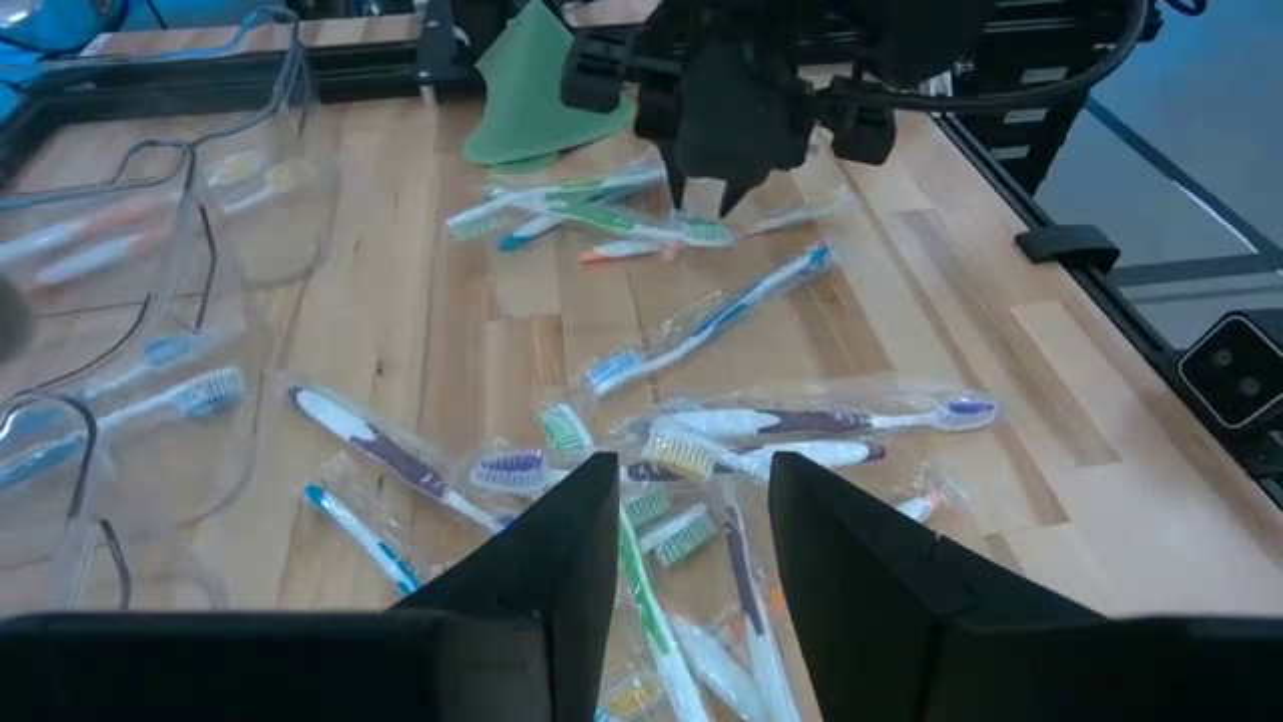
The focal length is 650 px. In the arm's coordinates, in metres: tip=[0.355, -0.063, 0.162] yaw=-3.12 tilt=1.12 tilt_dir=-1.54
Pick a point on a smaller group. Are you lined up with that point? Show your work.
Smaller group: pixel (600, 211)
Where the gripper would land if lowered straight down: below the image
Offset right in the image ≈ -0.046 m
Offset up in the image ≈ 0.326 m
Image right, in the arm's axes = (cos(yaw), sin(yaw)) = (cos(-3.12), sin(-3.12)) = (-1.000, -0.022)
Image up, in the arm's axes = (-sin(yaw), cos(yaw)) = (0.022, -1.000)
Move = offset right · image right + offset up · image up = -0.046 · (-1.000, -0.022) + 0.326 · (0.022, -1.000) = (0.053, -0.325) m
Target = tip + move = (0.355, -0.063) + (0.053, -0.325) = (0.408, -0.388) m
Length of the move = √(0.053² + (-0.325)²) = 0.329 m
Lined up (within 0.02 m)? 0.329 ≥ 0.02, so no
